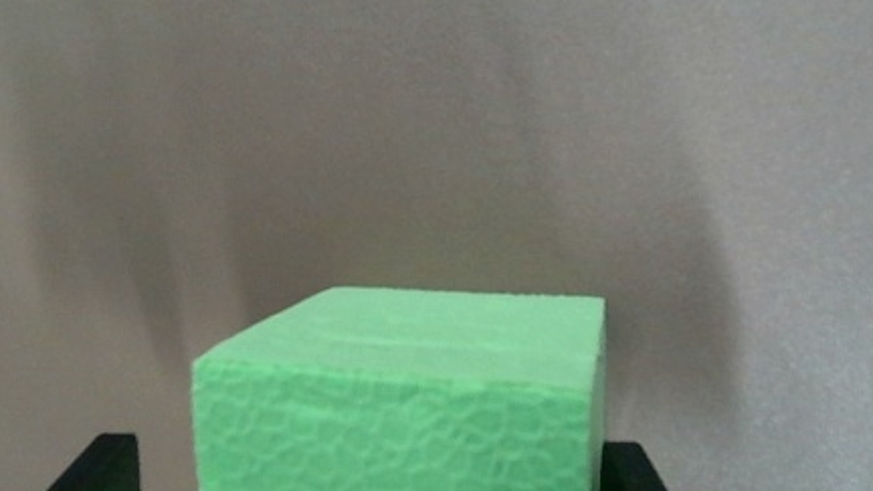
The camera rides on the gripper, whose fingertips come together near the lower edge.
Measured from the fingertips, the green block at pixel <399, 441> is 57 mm away.
